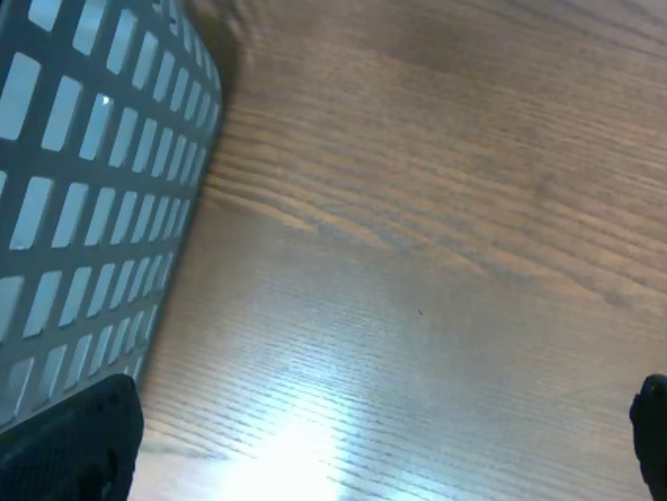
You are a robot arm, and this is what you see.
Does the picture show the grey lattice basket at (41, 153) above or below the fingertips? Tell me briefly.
In the picture, the grey lattice basket at (41, 153) is above the fingertips.
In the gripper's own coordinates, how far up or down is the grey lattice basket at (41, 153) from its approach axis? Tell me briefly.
Target offset 17 mm up.
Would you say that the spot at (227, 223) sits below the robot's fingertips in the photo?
No.
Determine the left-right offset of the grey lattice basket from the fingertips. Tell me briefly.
118 mm to the left, approximately.
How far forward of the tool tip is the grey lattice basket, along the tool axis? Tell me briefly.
About 98 mm.
